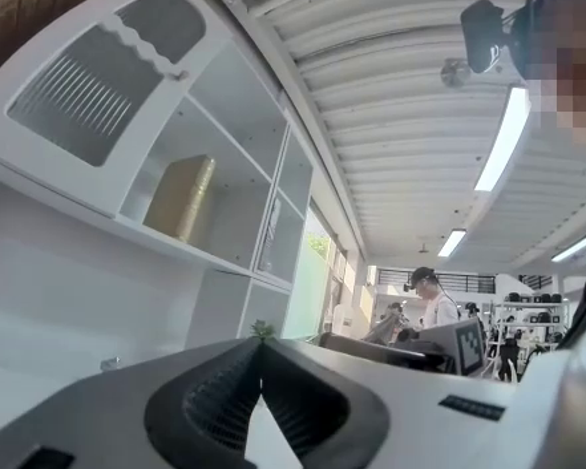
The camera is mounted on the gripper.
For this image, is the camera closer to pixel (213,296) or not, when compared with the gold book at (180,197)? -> No
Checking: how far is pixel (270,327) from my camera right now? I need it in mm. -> 726 millimeters
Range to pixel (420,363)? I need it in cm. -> 16.0 centimeters
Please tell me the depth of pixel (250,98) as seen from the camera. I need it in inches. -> 27.1 inches
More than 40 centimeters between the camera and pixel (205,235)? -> Yes
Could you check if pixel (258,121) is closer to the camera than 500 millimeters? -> No
